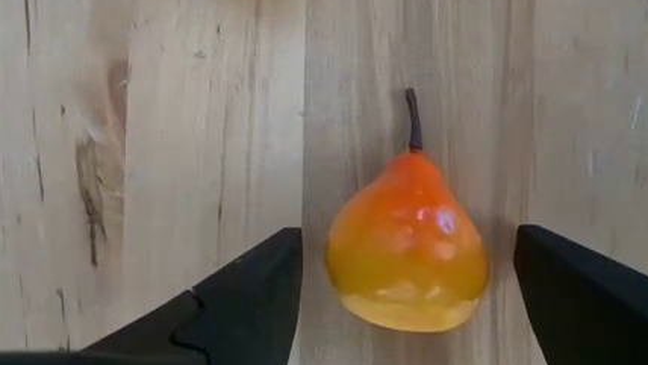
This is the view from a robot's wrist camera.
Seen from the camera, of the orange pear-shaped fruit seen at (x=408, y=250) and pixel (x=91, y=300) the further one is pixel (x=91, y=300).
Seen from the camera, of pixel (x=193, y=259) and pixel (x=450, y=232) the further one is pixel (x=193, y=259).
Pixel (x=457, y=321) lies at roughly 0.093 meters from the camera.
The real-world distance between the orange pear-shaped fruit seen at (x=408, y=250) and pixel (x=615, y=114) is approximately 0.060 meters.
